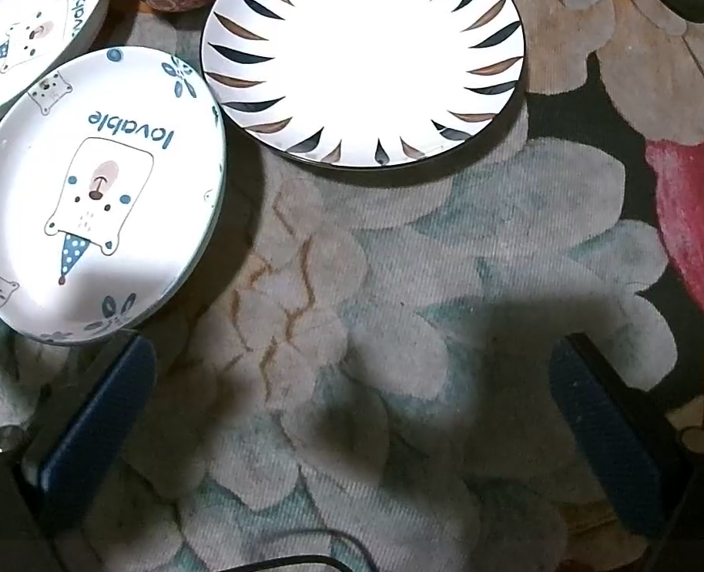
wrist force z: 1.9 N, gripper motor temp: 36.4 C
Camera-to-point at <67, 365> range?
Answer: roughly 24.5 cm
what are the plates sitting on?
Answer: a floral-patterned cloth
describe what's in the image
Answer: Two white dishes with cartoon bears and a white plate with a brown and black leaf pattern sit on floral fabric, with two dark gripper fingers open below them.
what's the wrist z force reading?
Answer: The wrist z force is 1.9 N.
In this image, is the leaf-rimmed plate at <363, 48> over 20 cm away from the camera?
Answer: yes
